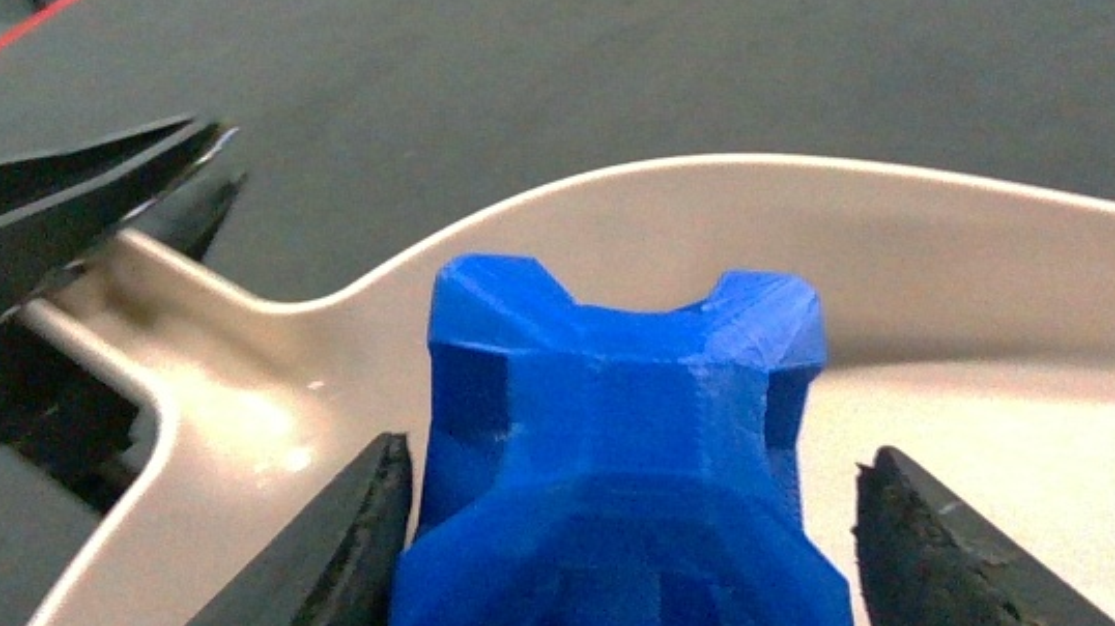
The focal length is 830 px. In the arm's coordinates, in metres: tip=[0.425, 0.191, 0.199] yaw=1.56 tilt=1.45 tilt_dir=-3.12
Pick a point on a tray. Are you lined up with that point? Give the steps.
Tray: at (1035, 330)
Going straight down, the gripper lands at: (627, 425)
Offset right in the picture ≈ 0.086 m
Offset up in the picture ≈ 0.071 m
Picture right, in the arm's axes = (cos(yaw), sin(yaw)) = (cos(1.56), sin(1.56)) = (0.011, 1.000)
Picture up, in the arm's axes = (-sin(yaw), cos(yaw)) = (-1.000, 0.011)
Move = offset right · picture right + offset up · picture up = 0.086 · (0.011, 1.000) + 0.071 · (-1.000, 0.011) = (-0.070, 0.087) m
Target = tip + move = (0.425, 0.191) + (-0.070, 0.087) = (0.355, 0.278) m
Distance to move = √((-0.070)² + 0.087²) = 0.112 m
Lined up (within 0.02 m)? 0.112 ≥ 0.02, so no
